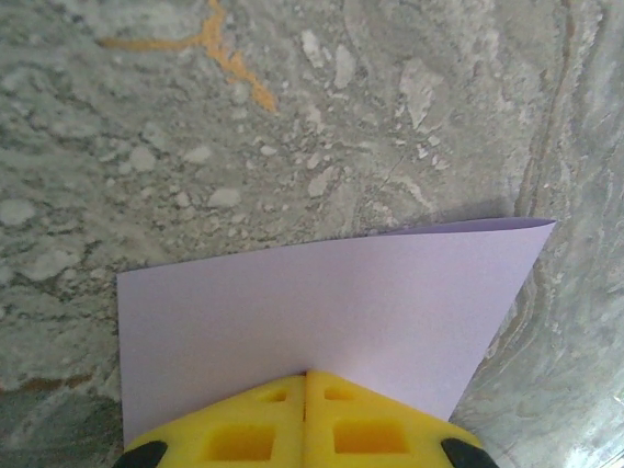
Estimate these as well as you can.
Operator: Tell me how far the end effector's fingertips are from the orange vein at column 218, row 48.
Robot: ~7 centimetres
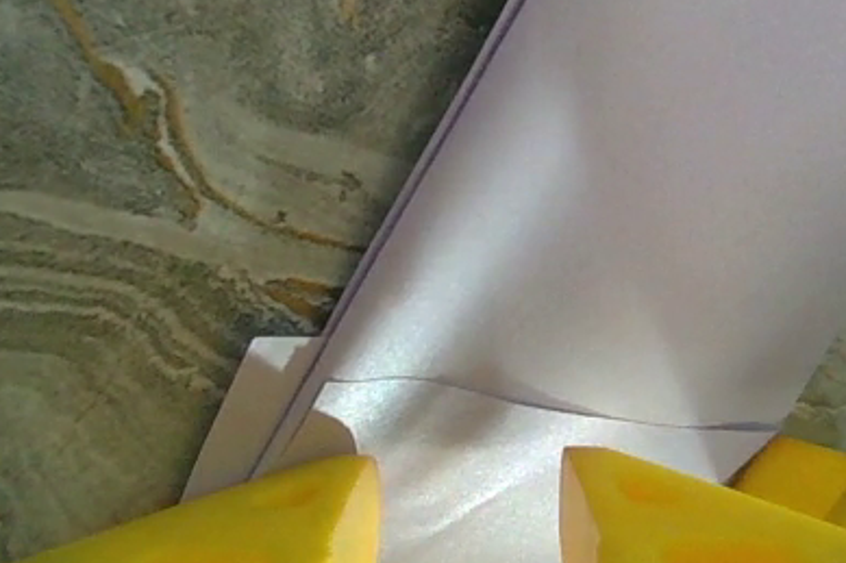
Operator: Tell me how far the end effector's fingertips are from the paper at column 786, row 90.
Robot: ~6 centimetres
